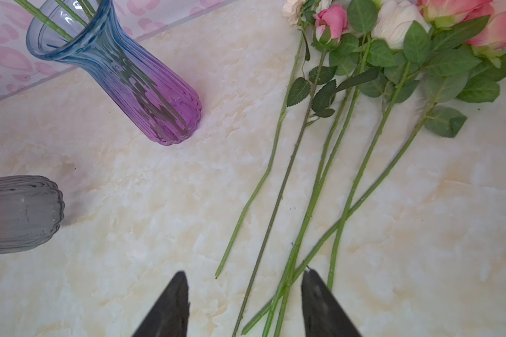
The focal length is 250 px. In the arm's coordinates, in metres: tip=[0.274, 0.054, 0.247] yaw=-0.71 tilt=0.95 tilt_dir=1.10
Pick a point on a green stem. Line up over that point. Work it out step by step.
Green stem: pixel (284, 108)
Going straight down, the gripper lands at: (304, 272)
Offset right in the image ≈ -0.005 m
Offset up in the image ≈ 0.212 m
Image right, in the arm's axes = (cos(yaw), sin(yaw)) = (cos(-0.71), sin(-0.71)) = (0.758, -0.652)
Image up, in the arm's axes = (-sin(yaw), cos(yaw)) = (0.652, 0.758)
Move = offset right * image right + offset up * image up = -0.005 * (0.758, -0.652) + 0.212 * (0.652, 0.758) = (0.134, 0.164) m
Goal = tip + move = (0.274, 0.054) + (0.134, 0.164) = (0.408, 0.218) m
Length of the move = sqrt(0.134^2 + 0.164^2) = 0.212 m
Lined up before moving (within 0.02 m)? 0.212 >= 0.02, so no
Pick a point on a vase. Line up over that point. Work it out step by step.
Vase: pixel (156, 98)
Going straight down, the gripper lands at: (304, 272)
Offset right in the image ≈ -0.162 m
Offset up in the image ≈ 0.199 m
Image right, in the arm's axes = (cos(yaw), sin(yaw)) = (cos(-0.71), sin(-0.71)) = (0.758, -0.652)
Image up, in the arm's axes = (-sin(yaw), cos(yaw)) = (0.652, 0.758)
Move = offset right * image right + offset up * image up = -0.162 * (0.758, -0.652) + 0.199 * (0.652, 0.758) = (0.007, 0.256) m
Goal = tip + move = (0.274, 0.054) + (0.007, 0.256) = (0.281, 0.310) m
Length of the move = sqrt(0.007^2 + 0.256^2) = 0.256 m
Lined up before moving (within 0.02 m)? 0.256 >= 0.02, so no
